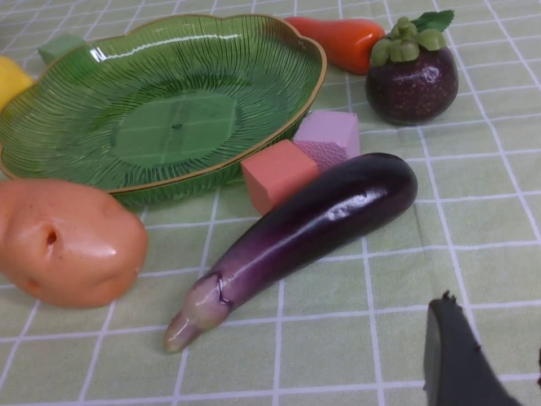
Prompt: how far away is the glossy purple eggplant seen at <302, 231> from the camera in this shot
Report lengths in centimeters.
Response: It's 26.7 cm away.

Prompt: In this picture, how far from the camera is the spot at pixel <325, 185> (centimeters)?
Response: It's 28.1 cm away.

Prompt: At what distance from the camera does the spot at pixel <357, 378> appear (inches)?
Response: Somewhere near 9.3 in.

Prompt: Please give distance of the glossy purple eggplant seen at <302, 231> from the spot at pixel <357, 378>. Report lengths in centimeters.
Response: 7.7 cm

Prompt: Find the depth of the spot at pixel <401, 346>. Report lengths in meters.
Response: Close to 0.243 m.

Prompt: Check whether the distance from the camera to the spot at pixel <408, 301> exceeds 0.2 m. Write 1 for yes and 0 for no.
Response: 1

